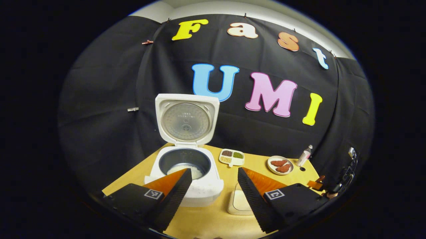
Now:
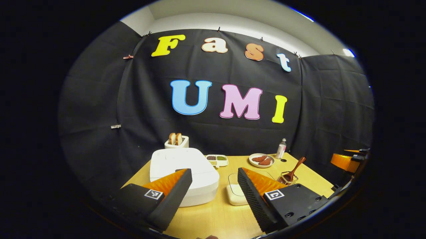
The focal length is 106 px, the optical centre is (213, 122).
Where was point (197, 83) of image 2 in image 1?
[222, 67]
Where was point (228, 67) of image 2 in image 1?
[258, 54]
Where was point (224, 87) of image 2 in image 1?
[253, 75]
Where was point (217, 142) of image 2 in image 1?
[238, 136]
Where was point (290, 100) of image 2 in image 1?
[325, 101]
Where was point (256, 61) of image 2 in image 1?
[291, 51]
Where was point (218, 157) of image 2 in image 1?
[234, 154]
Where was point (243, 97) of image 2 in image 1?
[274, 89]
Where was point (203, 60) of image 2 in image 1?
[229, 44]
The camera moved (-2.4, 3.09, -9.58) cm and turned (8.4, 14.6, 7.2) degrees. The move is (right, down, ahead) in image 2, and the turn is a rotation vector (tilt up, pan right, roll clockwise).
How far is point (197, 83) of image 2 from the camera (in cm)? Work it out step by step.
Same point in image 1: (222, 67)
Lens distortion: too large to triangulate
Depth by eye ≈ 74.8 cm
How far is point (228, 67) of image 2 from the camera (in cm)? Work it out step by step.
Same point in image 1: (258, 54)
Lens distortion: too large to triangulate
Depth by eye ≈ 72.1 cm
